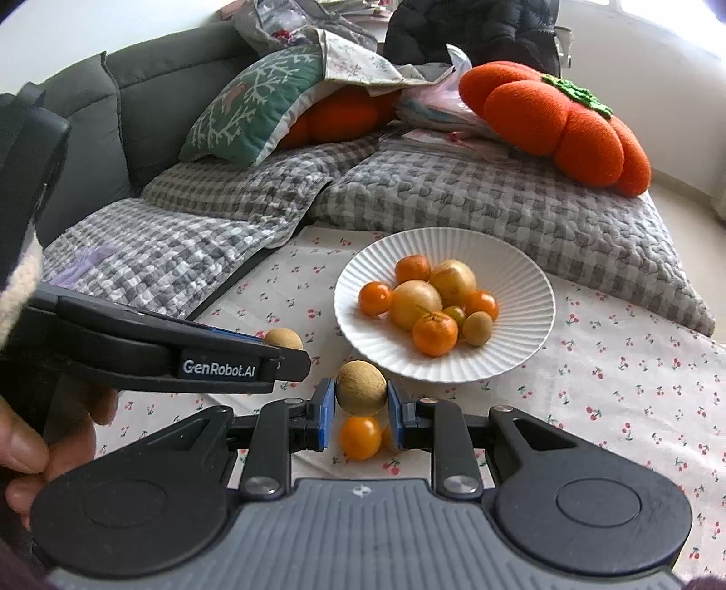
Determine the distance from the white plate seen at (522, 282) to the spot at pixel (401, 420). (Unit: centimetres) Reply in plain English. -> Between the white plate seen at (522, 282) and the spot at pixel (401, 420), the distance is 27.0 centimetres.
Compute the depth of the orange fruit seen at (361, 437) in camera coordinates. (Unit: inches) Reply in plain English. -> Relative to the camera, the orange fruit seen at (361, 437) sits at a depth of 9.1 inches.
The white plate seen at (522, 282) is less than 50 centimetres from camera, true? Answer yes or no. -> Yes
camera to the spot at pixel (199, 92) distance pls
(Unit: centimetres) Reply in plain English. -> Measured from the camera, the spot at pixel (199, 92) is 69.1 centimetres away.
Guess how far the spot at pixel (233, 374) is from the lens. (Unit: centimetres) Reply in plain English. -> The camera is separated from the spot at pixel (233, 374) by 10.6 centimetres.
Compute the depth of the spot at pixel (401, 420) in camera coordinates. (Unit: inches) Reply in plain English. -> The spot at pixel (401, 420) sits 3.9 inches from the camera.
